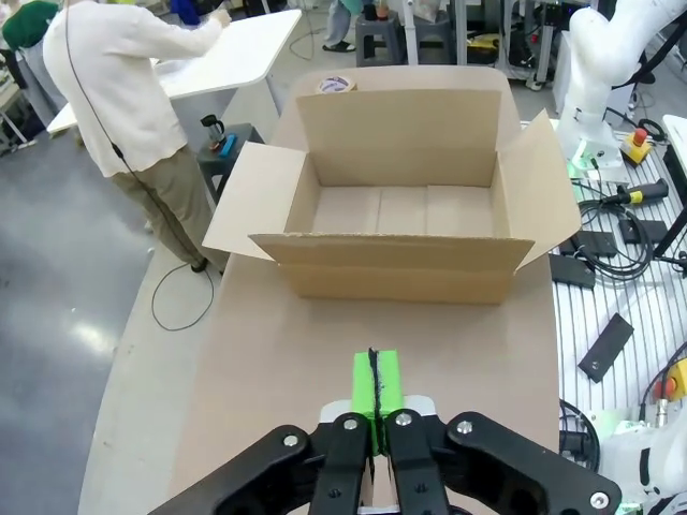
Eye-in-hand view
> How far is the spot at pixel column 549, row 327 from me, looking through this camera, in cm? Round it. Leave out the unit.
56
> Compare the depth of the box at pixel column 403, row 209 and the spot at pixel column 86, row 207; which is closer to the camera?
box at pixel column 403, row 209
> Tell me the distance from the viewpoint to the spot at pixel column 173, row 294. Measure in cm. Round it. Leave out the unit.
180
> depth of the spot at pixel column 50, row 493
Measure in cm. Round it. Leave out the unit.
130
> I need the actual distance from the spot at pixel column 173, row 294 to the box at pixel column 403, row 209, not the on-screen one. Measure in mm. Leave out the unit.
1456
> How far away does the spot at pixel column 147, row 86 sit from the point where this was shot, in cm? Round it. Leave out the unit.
97
